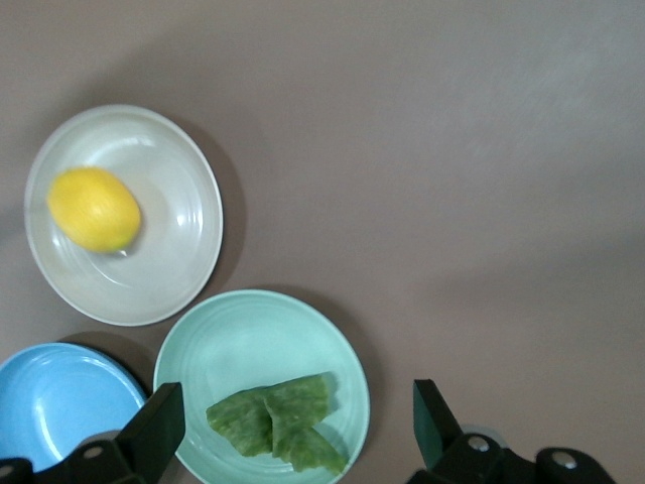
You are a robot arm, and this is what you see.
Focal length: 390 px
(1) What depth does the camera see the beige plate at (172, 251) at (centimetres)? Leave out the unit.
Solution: 35.6
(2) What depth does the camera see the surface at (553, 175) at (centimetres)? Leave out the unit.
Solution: 30.8
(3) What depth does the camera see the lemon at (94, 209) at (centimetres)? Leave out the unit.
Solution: 31.7
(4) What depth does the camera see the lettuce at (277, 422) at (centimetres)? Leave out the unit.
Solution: 33.7
